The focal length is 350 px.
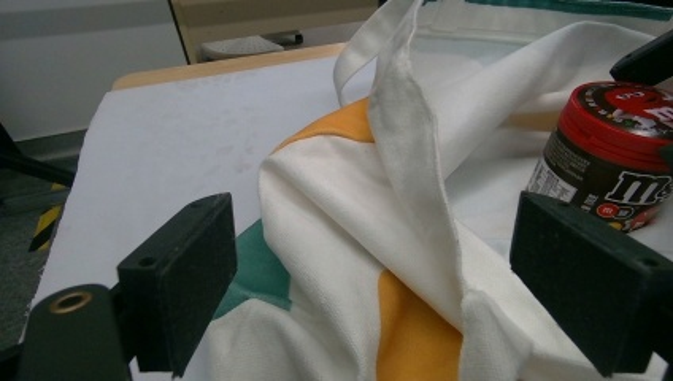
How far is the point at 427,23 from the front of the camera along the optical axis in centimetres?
23.6

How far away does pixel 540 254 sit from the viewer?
0.08 metres

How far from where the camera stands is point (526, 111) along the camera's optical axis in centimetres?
25.0

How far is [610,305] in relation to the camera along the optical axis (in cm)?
6.4

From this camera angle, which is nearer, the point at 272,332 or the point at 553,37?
the point at 272,332

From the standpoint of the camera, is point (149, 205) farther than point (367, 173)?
Yes

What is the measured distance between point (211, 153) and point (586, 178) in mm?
251

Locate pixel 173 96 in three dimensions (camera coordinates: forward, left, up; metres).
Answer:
(0.349, 0.166, 0.096)

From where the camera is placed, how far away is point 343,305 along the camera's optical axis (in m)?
0.13

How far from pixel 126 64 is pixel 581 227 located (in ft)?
4.75

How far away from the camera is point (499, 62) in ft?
0.75

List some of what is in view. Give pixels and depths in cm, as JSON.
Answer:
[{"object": "white strap", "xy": [405, 119], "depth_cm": 15.8}, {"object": "tub", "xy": [610, 159], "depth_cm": 16.6}]

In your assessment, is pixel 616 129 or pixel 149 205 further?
pixel 149 205

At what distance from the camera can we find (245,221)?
22.1 cm

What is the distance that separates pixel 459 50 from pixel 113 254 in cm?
27.3

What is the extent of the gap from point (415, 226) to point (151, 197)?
18.5 centimetres

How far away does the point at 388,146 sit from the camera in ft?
0.53

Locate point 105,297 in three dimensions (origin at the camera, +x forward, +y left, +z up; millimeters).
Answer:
(63, 43, -20)
